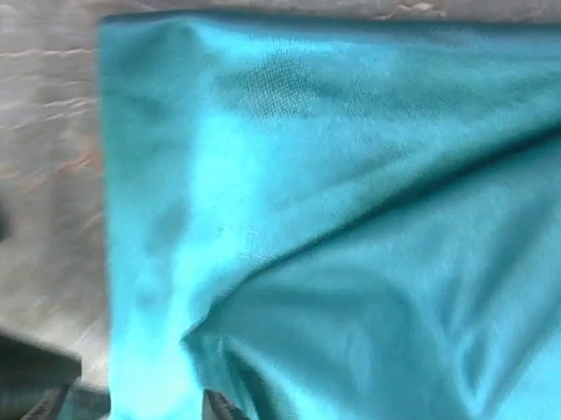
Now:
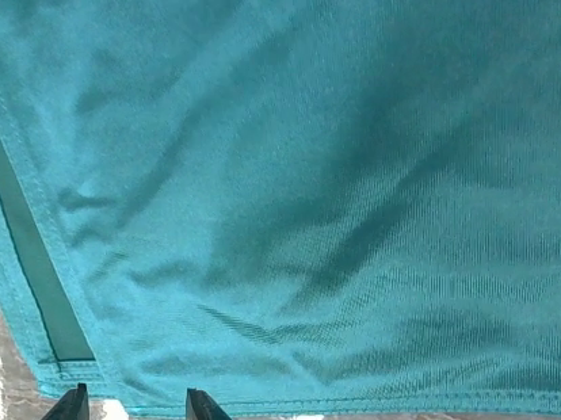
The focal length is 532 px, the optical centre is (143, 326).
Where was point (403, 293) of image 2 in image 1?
out of view
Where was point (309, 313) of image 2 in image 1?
out of view
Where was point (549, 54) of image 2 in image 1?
out of view
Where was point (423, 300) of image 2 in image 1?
out of view
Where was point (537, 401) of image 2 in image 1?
out of view
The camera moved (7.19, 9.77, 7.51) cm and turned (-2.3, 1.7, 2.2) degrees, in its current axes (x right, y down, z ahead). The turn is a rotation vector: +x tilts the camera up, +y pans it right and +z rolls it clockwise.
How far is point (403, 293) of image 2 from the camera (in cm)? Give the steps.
Same point in image 1: out of view, so can't triangulate
Depth by eye: about 17.0 cm
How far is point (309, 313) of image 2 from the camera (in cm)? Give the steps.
Same point in image 1: out of view, so can't triangulate
Depth by eye: about 18.4 cm
